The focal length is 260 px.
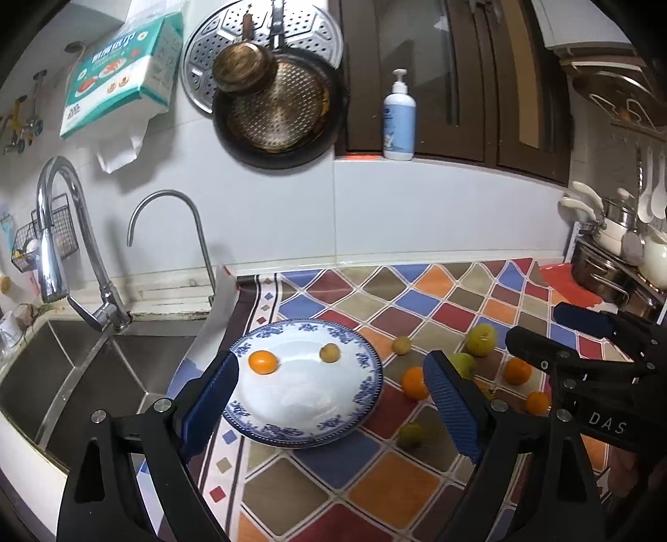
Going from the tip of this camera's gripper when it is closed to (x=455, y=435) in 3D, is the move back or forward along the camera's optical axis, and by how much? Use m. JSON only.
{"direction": "back", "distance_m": 0.061}

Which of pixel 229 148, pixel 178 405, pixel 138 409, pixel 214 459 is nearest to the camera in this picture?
pixel 178 405

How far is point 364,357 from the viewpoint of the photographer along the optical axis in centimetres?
33.4

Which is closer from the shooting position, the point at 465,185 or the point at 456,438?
the point at 456,438

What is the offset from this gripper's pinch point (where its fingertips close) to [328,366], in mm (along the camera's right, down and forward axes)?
(-2, 77, 201)

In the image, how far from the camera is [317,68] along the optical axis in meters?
0.29

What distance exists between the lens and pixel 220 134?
0.35 metres

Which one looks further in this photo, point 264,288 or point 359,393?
point 264,288

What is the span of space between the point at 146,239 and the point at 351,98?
516mm

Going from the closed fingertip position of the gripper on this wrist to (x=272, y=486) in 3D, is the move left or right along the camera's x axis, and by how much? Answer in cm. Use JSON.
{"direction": "left", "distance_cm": 5.7}

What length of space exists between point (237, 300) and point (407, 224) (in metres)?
0.36

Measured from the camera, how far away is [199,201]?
1.388ft

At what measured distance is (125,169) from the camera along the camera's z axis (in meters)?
0.36

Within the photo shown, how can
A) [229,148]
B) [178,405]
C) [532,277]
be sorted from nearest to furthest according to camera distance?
1. [178,405]
2. [229,148]
3. [532,277]

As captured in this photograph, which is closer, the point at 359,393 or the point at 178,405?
the point at 178,405

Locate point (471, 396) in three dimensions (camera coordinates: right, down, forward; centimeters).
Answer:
(4.8, 3.9, 7.2)

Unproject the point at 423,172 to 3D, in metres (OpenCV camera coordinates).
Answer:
(0.177, -0.212, 0.435)

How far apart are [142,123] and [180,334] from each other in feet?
1.30

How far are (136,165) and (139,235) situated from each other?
0.15 m

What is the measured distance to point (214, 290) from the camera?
1.340ft

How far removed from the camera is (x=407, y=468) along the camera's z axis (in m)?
0.20

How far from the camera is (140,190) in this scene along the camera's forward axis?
0.39 meters

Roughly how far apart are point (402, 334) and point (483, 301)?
0.695ft

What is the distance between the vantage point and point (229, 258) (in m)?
0.49

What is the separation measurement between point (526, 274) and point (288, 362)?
0.59 metres

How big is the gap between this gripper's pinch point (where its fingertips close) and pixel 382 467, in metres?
0.18

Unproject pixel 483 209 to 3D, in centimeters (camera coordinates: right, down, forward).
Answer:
(33.8, -16.2, 47.9)
